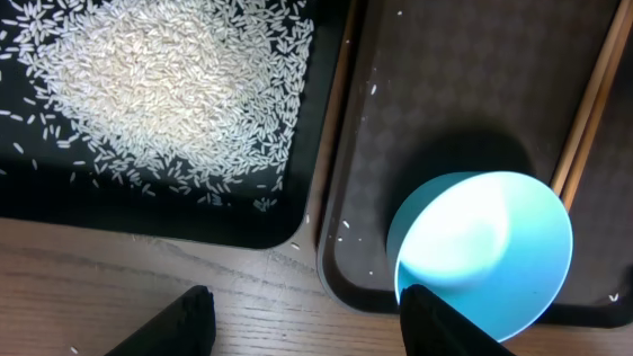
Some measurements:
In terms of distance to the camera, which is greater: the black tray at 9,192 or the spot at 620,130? The spot at 620,130 is the more distant one.
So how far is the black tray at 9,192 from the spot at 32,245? About 0.038 meters.
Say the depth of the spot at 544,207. Roughly 0.242 meters from the viewpoint.
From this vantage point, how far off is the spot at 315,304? It's about 0.269 meters away.
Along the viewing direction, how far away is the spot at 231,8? That's 0.207 meters.
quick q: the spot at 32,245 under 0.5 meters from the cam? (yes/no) Yes
